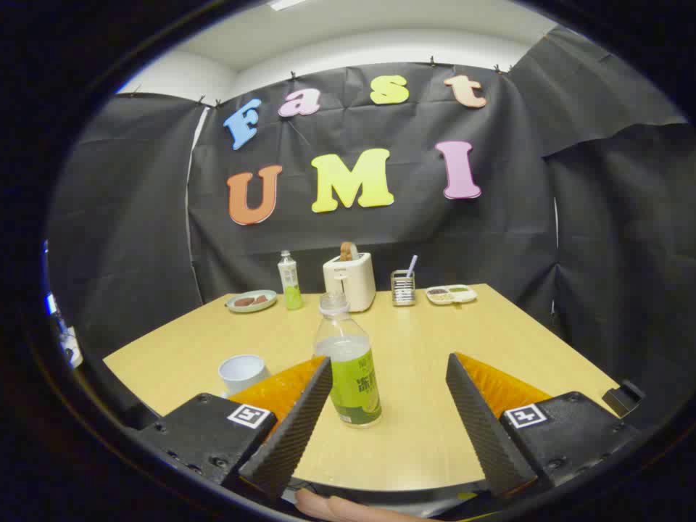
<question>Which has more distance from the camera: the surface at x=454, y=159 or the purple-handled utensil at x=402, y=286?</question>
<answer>The surface at x=454, y=159.</answer>
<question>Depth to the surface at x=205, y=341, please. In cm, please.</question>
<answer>51.1 cm.</answer>
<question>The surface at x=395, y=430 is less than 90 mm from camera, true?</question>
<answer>Nope.</answer>
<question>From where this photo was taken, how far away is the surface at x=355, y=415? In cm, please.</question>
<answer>21.8 cm.</answer>
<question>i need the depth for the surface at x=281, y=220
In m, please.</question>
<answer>1.028 m.</answer>
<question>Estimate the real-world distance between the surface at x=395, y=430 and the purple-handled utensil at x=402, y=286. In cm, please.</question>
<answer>54.4 cm.</answer>
